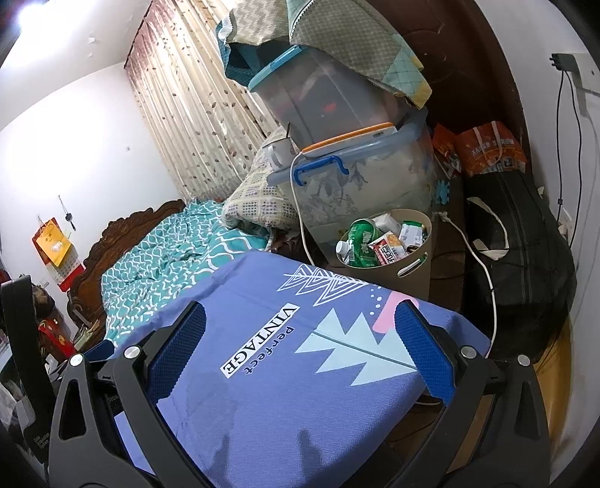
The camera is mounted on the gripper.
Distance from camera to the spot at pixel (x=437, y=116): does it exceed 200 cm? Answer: nope
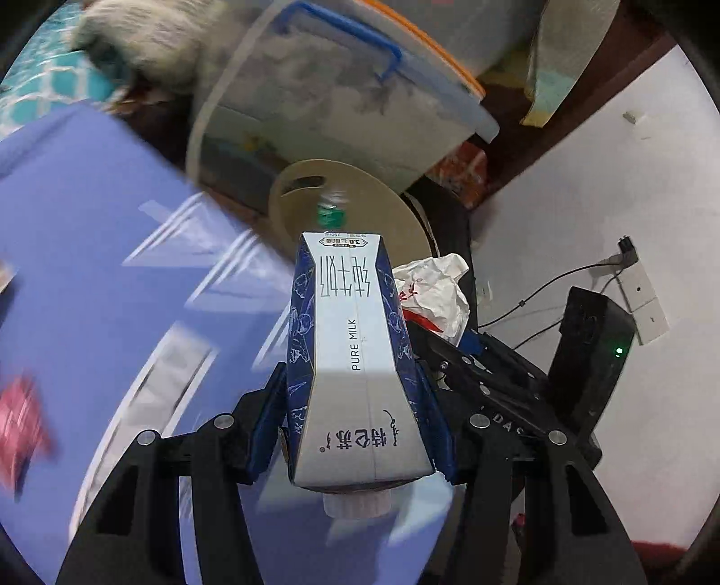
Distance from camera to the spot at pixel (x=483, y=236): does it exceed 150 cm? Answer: nope
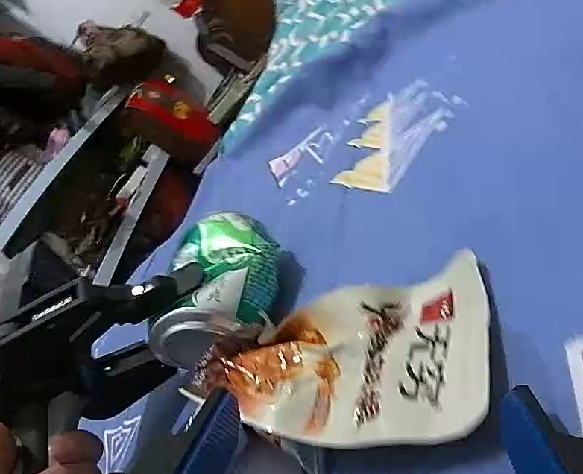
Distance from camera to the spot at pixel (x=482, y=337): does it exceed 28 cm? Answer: nope
